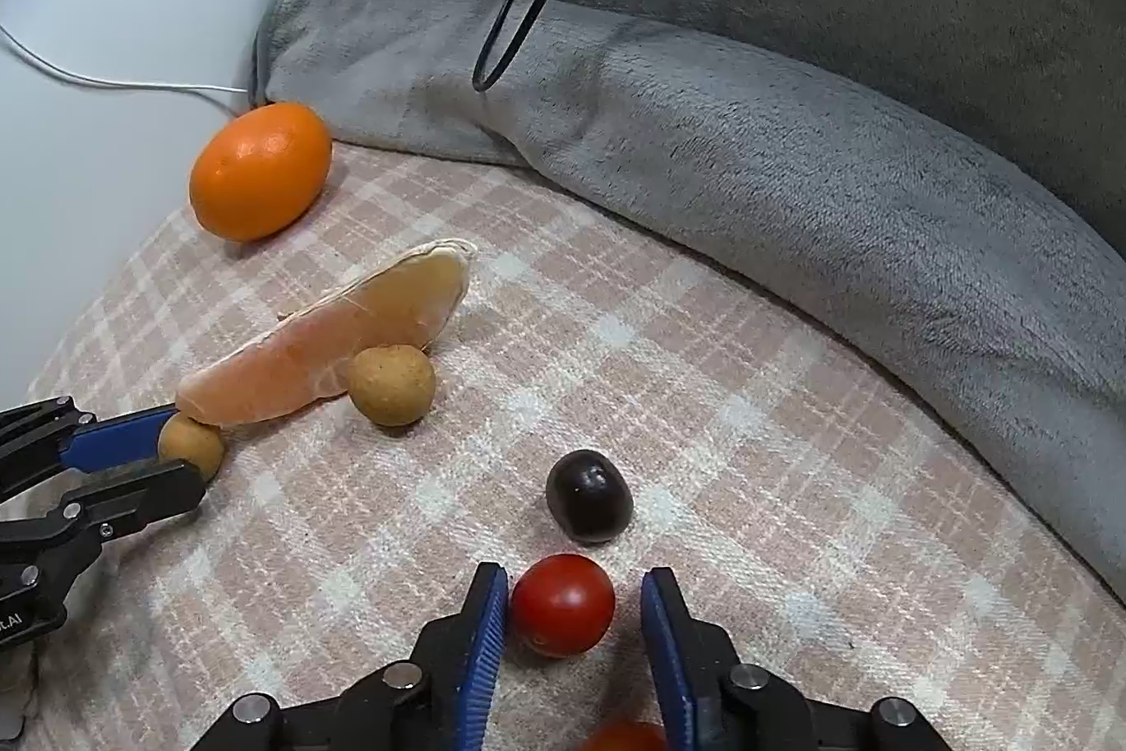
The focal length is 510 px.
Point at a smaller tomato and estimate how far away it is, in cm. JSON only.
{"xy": [563, 602], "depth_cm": 10.5}
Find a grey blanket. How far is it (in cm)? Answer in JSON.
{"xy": [786, 172], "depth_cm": 12.2}
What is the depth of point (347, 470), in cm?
14.6
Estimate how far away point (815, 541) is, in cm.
12.6
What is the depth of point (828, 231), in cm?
12.3
